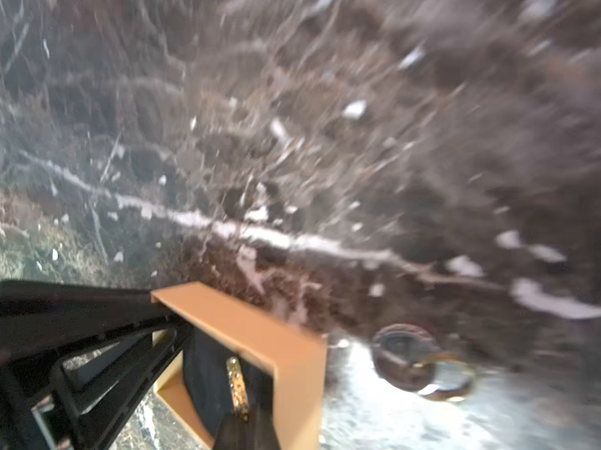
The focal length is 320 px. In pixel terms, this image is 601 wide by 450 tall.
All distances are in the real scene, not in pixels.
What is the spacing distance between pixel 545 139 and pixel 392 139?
0.038 m

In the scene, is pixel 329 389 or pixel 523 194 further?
pixel 329 389

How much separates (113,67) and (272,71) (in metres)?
0.093

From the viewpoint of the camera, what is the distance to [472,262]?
0.111 m

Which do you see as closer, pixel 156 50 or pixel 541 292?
pixel 541 292

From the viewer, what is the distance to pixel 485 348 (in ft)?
0.368

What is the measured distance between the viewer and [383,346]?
0.123 m

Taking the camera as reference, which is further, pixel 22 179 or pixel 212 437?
pixel 22 179

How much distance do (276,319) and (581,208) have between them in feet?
0.332

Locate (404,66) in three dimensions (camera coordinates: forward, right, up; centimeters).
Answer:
(11.2, 3.1, 4.6)

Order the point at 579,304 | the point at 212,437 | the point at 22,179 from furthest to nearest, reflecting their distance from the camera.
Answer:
the point at 22,179 > the point at 212,437 > the point at 579,304

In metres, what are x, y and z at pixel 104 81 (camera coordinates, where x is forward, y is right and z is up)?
(0.160, -0.106, 0.072)

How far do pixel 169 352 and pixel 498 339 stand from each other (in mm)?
124

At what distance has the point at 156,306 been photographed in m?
0.129

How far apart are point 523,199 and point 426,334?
0.156ft

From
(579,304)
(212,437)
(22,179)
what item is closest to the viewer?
(579,304)

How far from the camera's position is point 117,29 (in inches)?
6.01

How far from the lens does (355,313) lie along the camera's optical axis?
0.412 ft

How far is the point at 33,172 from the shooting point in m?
0.194

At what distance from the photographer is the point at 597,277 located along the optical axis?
10.2cm

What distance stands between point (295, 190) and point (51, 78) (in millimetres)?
173

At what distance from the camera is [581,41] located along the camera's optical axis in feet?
0.323

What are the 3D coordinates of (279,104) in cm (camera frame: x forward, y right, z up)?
(12.7, -0.9, 4.3)
